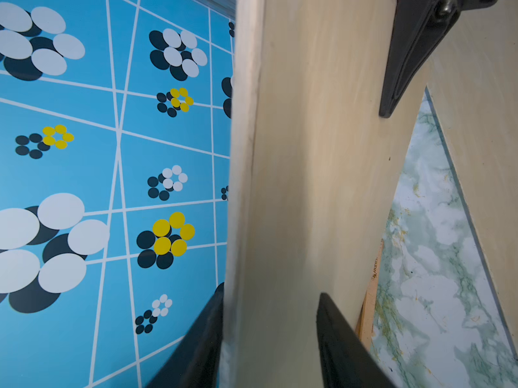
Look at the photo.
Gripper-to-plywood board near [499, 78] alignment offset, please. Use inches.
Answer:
11.8 in to the right and 2.9 in up
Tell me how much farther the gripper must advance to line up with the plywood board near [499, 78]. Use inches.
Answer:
9.6 in
